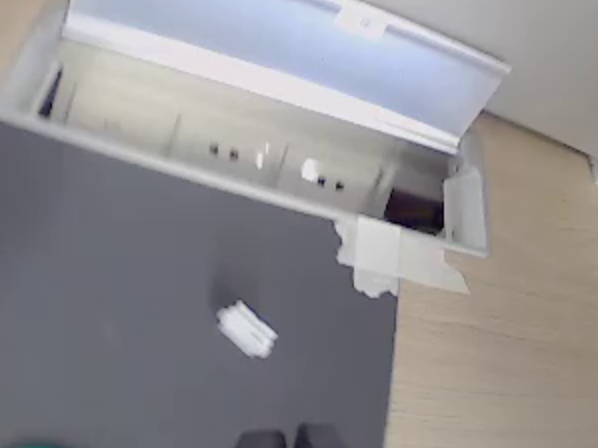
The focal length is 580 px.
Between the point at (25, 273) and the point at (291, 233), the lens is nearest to the point at (25, 273).
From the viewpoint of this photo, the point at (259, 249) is 32.2 centimeters away.
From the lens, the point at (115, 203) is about 30.2 centimeters away.
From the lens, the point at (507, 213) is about 40.8 centimeters away.
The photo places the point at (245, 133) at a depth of 38.8 centimeters.
